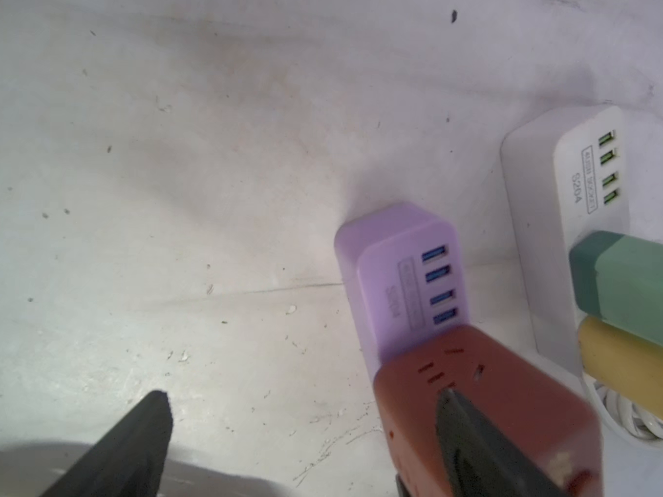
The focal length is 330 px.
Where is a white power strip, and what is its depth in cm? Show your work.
Pixel: (532, 218)
Edges: (561, 108), (578, 376)
Span in pixels = √((578 − 561)² + (376 − 108)²) = 269 px
Actual span ≈ 16.0 cm
Depth = focal length × actual span ÷ span in pixels = 330 × 16.0 ÷ 269 = 19.6 cm
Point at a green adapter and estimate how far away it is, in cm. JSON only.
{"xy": [644, 285], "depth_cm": 15.7}
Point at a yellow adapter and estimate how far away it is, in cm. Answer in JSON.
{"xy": [638, 371], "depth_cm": 17.5}
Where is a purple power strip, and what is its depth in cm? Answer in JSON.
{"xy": [395, 269], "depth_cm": 14.4}
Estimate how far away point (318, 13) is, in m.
0.141
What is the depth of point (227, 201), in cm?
14.4
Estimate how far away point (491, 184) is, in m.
0.190
